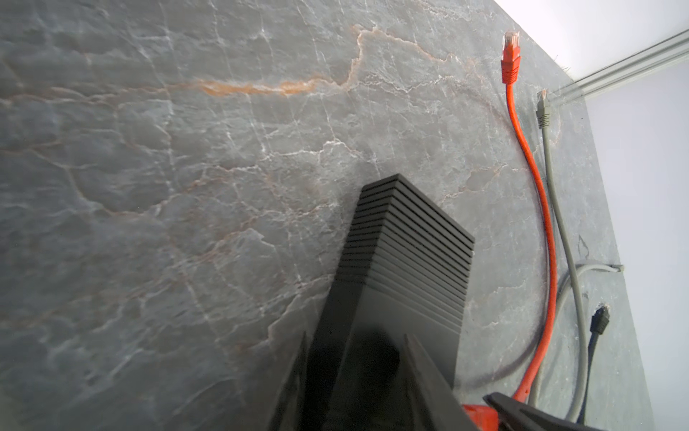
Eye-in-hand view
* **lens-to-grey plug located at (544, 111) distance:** 291mm.
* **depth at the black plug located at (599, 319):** 291mm.
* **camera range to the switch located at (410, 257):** 110mm.
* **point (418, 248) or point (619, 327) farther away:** Point (619, 327).
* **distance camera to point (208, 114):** 96mm.
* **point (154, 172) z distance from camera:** 84mm.
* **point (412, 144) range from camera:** 164mm.
